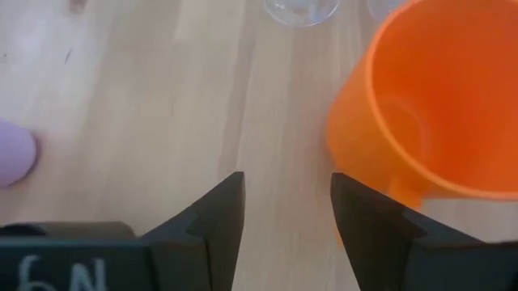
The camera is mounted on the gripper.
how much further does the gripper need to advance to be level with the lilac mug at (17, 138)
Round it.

About 19 cm

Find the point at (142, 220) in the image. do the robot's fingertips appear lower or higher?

Higher

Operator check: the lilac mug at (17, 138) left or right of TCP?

Left

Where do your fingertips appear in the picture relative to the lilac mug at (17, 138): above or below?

Below

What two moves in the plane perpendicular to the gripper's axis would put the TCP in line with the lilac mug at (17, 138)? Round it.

30 cm left, then 4 cm down

